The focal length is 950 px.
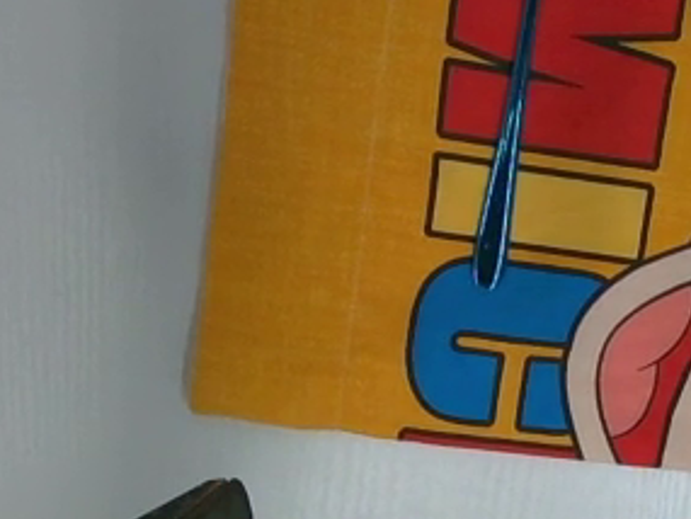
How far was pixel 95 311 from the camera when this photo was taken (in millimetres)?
321

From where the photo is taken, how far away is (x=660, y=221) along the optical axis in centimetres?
31.0

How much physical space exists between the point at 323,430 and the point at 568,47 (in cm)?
14.9

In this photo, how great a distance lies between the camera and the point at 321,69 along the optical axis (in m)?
0.307

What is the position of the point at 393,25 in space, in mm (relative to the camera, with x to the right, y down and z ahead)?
(16, -72, 305)

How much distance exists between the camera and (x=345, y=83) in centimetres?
30.8

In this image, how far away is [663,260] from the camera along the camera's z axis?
312mm

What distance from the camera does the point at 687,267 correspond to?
312mm

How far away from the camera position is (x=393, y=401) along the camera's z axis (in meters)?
0.321

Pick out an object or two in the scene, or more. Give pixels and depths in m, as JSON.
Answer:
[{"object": "placemat", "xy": [328, 115], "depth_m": 0.309}]

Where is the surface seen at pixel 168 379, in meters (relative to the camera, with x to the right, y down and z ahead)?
(-0.057, 0.040, 0.323)

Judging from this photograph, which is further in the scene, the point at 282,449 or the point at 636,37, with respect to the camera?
the point at 282,449

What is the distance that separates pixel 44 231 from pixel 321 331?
0.090 m

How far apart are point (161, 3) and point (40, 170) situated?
63 mm

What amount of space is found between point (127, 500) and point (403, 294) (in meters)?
0.117

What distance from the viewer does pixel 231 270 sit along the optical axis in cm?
31.7
